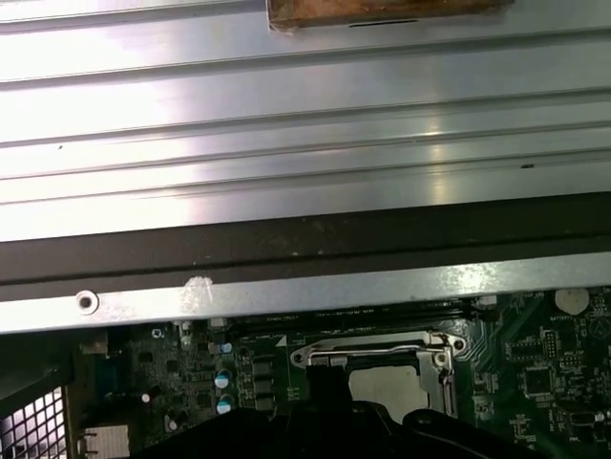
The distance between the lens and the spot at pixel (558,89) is 24.7 cm.
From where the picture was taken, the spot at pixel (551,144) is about 25.3 cm away.
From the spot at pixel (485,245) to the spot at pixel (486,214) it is 0.6 cm.
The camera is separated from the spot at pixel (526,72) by 24.7 cm.
